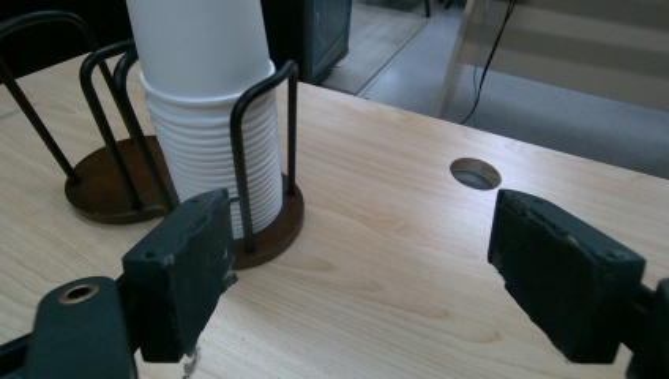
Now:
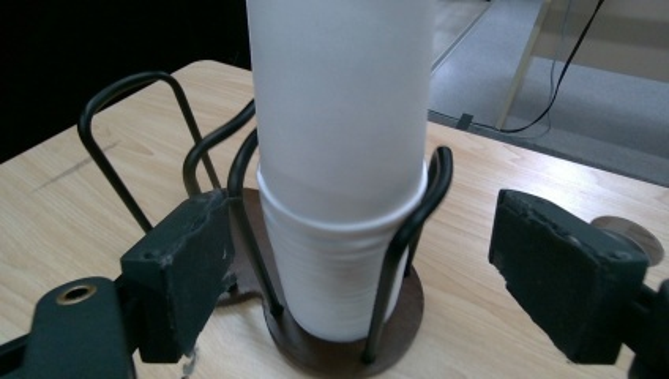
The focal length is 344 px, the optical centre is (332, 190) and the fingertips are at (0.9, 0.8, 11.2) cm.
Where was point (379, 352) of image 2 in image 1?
[259, 246]
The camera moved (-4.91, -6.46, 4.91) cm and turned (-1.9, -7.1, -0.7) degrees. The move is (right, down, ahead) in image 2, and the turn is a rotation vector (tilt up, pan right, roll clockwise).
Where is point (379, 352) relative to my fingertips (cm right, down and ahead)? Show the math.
Same point in image 1: (259, 246)
Lens distortion: small
With the camera's turn undone = (259, 246) rotated by (1.9, 7.1, 0.7) degrees = (302, 233)
Disparity in y = 233 − 352 = -119 px
Pixels from centre = 233 − 190 = 43 px
Depth = (focal length × move down − pixels from centre × move ahead) ÷ disparity = (344 × (-6.46) − 43 × 4.91) ÷ (-119) = (-2222.24 − 211.13) ÷ (-119) = -2433.37 ÷ (-119) = 20.4 cm
Right of the camera = (x − centre x) × depth ÷ focal length = (379 − 332) × 20.4 ÷ 344 = 2.8 cm
Down from the camera = (y − centre y) × depth ÷ focal length = (352 − 190) × 20.4 ÷ 344 = 9.6 cm
From the fingertips = (right, down, depth) − fingertips = (2.8, 9.6, 20.4) − (0.9, 0.8, 11.2) = (1.9, 8.8, 9.2) cm
Would the fingertips close on that exact spot? no
